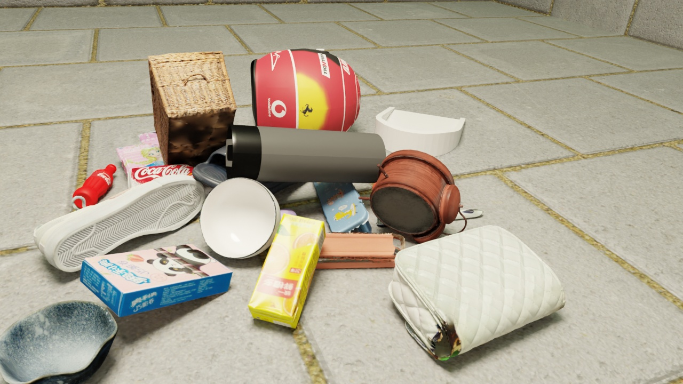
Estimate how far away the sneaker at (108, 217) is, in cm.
71.0
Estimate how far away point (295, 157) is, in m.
0.715
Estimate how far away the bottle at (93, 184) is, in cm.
82.6
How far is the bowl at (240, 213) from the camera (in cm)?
70.1
